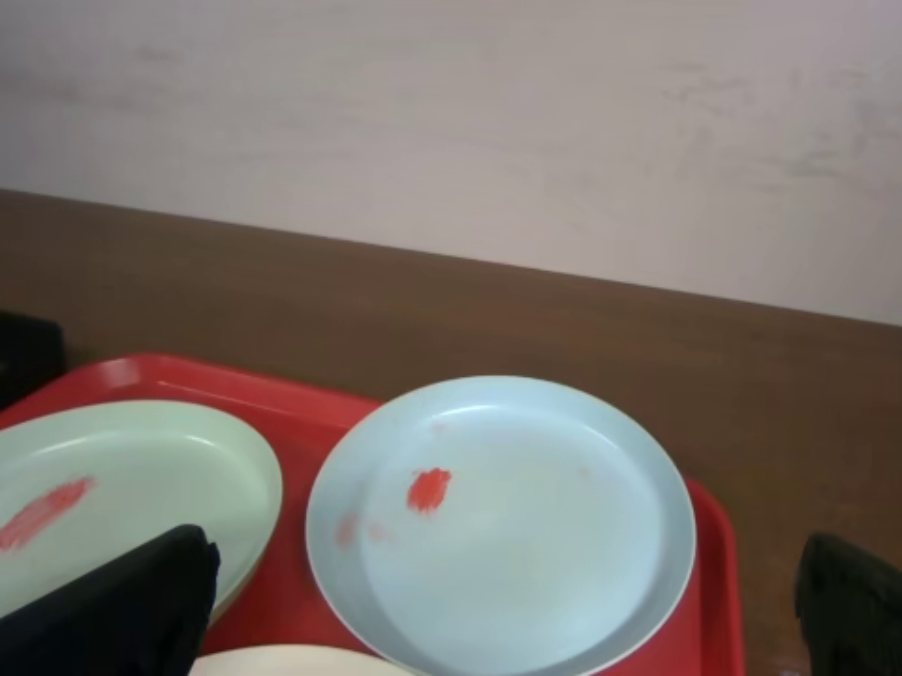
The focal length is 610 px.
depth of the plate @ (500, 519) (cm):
32.6
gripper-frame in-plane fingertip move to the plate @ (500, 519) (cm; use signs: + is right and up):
-0.2, -15.3
